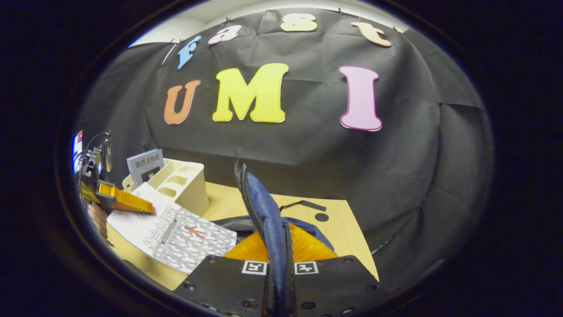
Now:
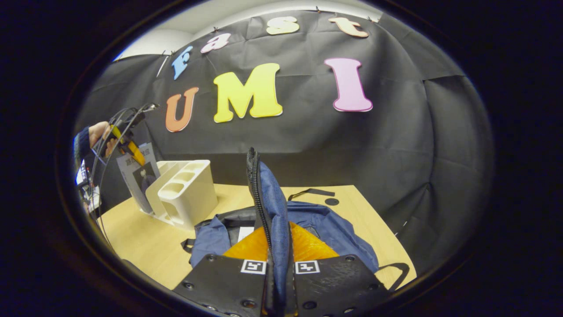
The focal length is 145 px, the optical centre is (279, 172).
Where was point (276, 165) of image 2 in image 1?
[269, 176]
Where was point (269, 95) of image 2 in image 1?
[273, 99]
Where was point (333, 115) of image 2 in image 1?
[338, 130]
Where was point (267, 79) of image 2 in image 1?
[273, 81]
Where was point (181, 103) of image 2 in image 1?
[181, 95]
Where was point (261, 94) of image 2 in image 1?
[265, 97]
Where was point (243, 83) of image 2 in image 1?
[247, 82]
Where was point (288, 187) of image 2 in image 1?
[281, 195]
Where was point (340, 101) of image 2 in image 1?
[348, 116]
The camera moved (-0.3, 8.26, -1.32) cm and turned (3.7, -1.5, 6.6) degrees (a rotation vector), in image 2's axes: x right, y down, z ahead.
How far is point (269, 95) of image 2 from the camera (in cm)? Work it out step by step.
Same point in image 1: (273, 99)
Lens distortion: too large to triangulate
Estimated depth: about 53.6 cm
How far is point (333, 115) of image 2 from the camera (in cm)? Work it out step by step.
Same point in image 1: (338, 130)
Lens distortion: too large to triangulate
Estimated depth: about 48.7 cm
